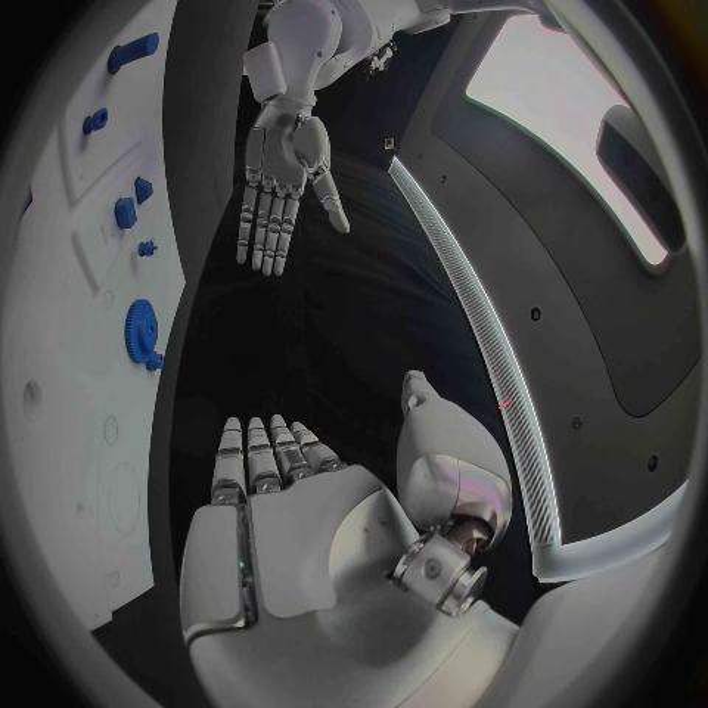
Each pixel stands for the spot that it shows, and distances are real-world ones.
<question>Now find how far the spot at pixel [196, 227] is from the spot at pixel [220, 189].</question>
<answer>7.5 inches.</answer>
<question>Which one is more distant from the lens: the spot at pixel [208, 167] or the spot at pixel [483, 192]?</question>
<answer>The spot at pixel [483, 192].</answer>
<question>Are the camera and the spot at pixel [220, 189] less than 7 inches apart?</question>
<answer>No.</answer>
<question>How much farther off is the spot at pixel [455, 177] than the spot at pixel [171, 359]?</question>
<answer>42.4 inches.</answer>
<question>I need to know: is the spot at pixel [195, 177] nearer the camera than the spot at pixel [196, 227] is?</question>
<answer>Yes.</answer>
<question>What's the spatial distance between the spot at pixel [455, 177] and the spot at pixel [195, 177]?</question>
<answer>75.1 inches.</answer>
